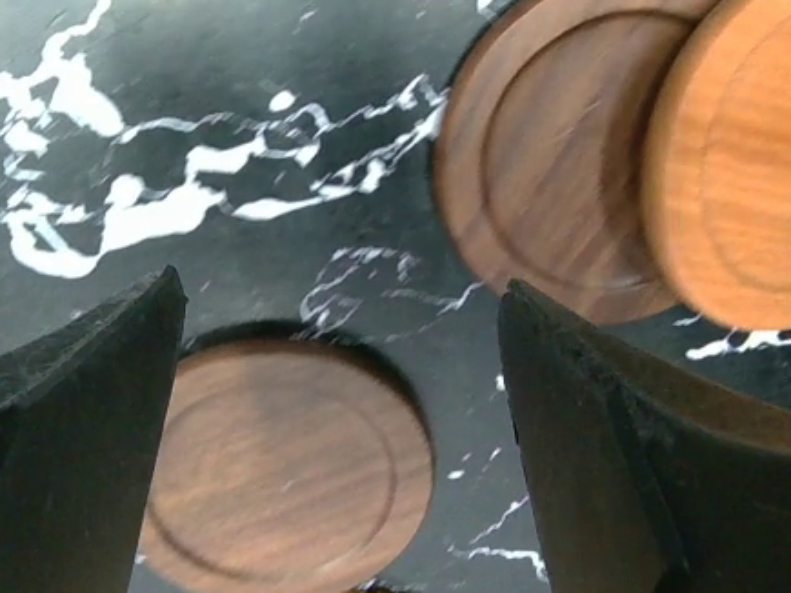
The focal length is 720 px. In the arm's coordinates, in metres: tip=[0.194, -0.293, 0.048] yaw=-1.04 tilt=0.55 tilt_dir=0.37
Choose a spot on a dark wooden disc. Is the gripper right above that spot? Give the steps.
Dark wooden disc: pixel (559, 139)
Where the gripper would land: (325, 241)
Gap right in the image ≈ 0.055 m
Gap up in the image ≈ 0.027 m
Image right, in the arm's axes = (cos(yaw), sin(yaw)) = (cos(-1.04), sin(-1.04)) = (0.506, -0.862)
Image up, in the arm's axes = (-sin(yaw), cos(yaw)) = (0.862, 0.506)
Move = gap right * image right + gap up * image up = 0.055 * (0.506, -0.862) + 0.027 * (0.862, 0.506) = (0.051, -0.034) m
Target = tip + move = (0.194, -0.293) + (0.051, -0.034) = (0.245, -0.327) m
Length of the move = sqrt(0.051^2 + (-0.034)^2) = 0.061 m
Lined up (within 0.02 m)? 0.061 >= 0.02, so no
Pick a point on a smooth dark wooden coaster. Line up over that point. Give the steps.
Smooth dark wooden coaster: pixel (286, 472)
Where the gripper would land: (325, 241)
Gap right in the image ≈ -0.012 m
Gap up in the image ≈ -0.065 m
Image right, in the arm's axes = (cos(yaw), sin(yaw)) = (cos(-1.04), sin(-1.04)) = (0.506, -0.862)
Image up, in the arm's axes = (-sin(yaw), cos(yaw)) = (0.862, 0.506)
Move = gap right * image right + gap up * image up = -0.012 * (0.506, -0.862) + (-0.065) * (0.862, 0.506) = (-0.062, -0.023) m
Target = tip + move = (0.194, -0.293) + (-0.062, -0.023) = (0.132, -0.316) m
Length of the move = sqrt((-0.062)^2 + (-0.023)^2) = 0.066 m
Lined up already (within 0.02 m)? 0.066 >= 0.02, so no
